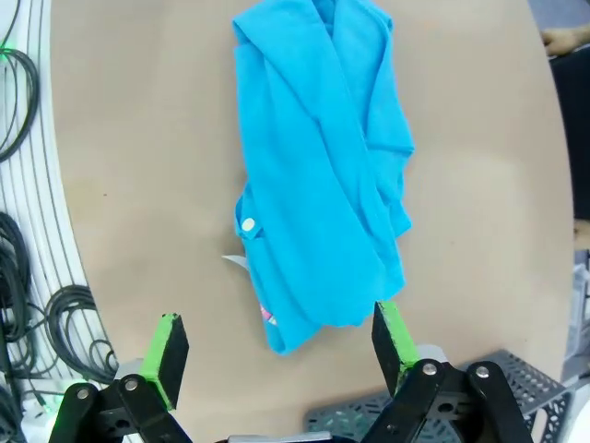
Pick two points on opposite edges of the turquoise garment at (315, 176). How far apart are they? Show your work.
Physical size ≈ 13.7 cm
Edge pixels: (248, 177), (402, 175)
Size in pixels = √((402 − 248)² + (177 − 175)²) = 154 px
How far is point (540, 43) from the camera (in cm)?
29.7
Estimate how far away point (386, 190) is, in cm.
28.4
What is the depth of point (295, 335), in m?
0.304
